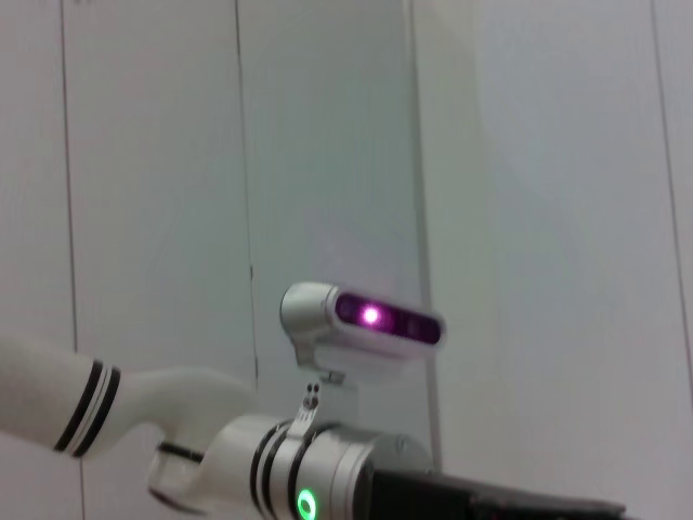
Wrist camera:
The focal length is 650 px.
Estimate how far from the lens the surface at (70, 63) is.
Depth: 1.35 m.
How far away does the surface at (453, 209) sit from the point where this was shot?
Roughly 1.17 m.
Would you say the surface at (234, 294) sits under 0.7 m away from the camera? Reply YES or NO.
NO
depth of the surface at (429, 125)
Close to 1.28 m.
